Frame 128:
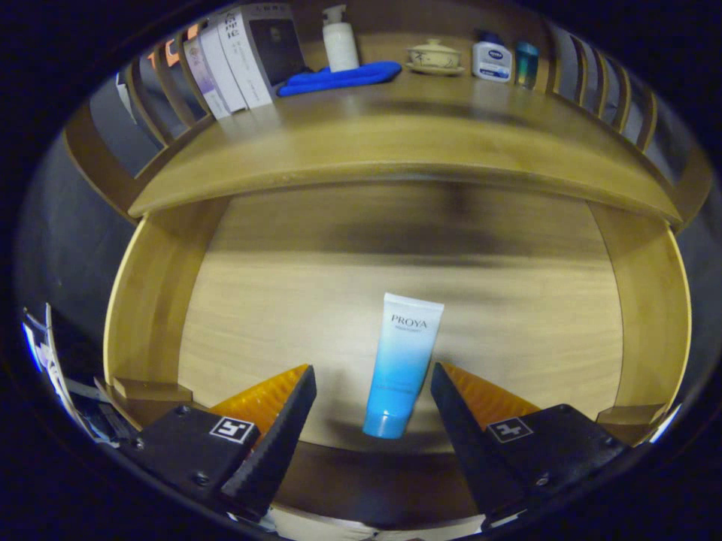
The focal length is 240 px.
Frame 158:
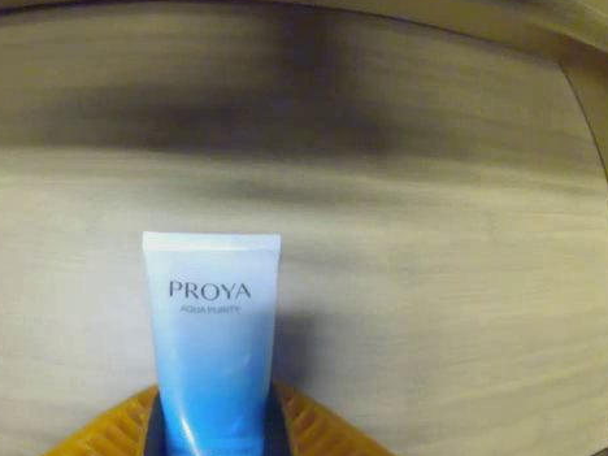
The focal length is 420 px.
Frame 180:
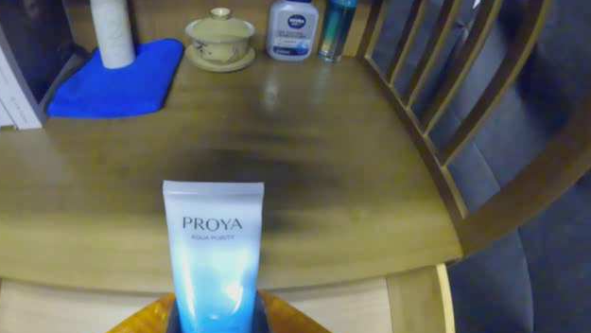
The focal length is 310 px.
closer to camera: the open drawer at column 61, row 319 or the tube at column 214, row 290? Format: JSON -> {"value": "tube"}
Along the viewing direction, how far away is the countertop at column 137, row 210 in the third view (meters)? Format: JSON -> {"value_m": 0.212}
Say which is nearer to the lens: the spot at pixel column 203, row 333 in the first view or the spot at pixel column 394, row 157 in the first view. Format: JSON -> {"value": "spot at pixel column 394, row 157 in the first view"}
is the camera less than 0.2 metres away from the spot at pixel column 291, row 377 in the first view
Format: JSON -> {"value": true}
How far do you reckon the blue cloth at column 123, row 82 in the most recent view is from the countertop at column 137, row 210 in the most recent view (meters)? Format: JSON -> {"value_m": 0.174}
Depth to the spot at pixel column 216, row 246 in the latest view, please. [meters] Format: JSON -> {"value_m": 0.110}
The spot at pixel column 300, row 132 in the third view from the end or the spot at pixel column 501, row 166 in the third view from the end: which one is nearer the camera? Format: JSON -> {"value": "spot at pixel column 501, row 166 in the third view from the end"}
